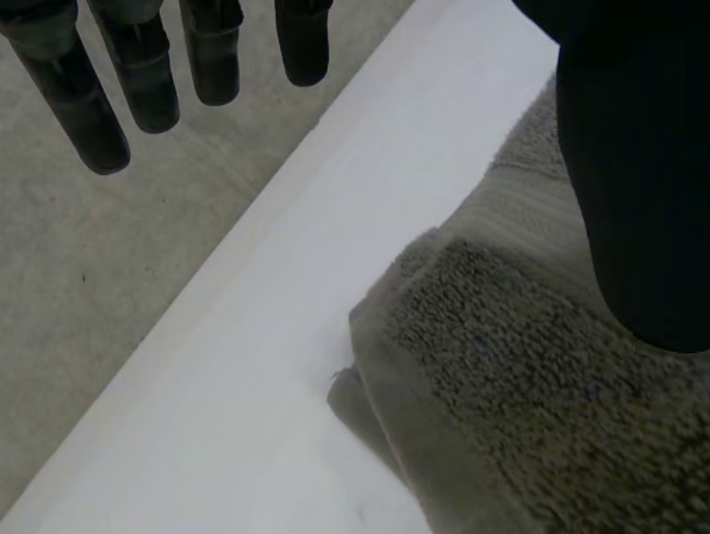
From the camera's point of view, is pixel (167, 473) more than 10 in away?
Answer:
yes
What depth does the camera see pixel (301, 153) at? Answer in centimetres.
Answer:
66.5 cm
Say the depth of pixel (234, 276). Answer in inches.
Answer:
21.0 in
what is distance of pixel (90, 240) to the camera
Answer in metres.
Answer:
0.626 m
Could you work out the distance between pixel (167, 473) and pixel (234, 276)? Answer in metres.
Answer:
0.222 m
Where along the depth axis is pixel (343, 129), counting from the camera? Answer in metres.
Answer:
0.586 m
